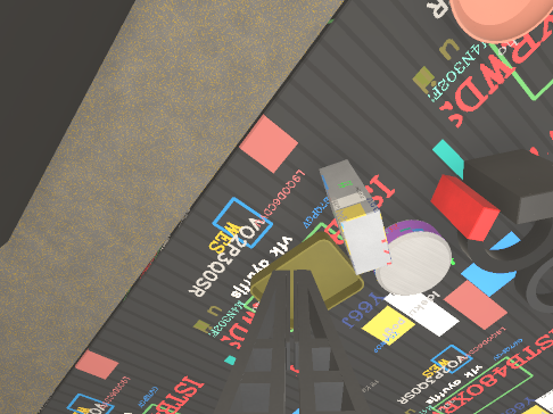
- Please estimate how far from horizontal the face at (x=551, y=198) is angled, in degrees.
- about 1 deg
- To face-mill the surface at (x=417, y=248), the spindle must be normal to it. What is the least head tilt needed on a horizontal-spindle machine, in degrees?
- about 90 deg
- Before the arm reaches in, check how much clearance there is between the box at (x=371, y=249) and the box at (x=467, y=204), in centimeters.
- about 7.9 cm
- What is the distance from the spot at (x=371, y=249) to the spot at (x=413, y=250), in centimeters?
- about 12.4 cm
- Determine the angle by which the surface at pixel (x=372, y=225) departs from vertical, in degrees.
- about 90 deg
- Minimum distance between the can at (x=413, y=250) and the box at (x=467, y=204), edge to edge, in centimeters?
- about 2.3 cm
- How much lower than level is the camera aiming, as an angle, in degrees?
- about 65 deg
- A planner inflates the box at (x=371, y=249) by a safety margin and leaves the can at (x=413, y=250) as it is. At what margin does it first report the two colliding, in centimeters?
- about 4.5 cm
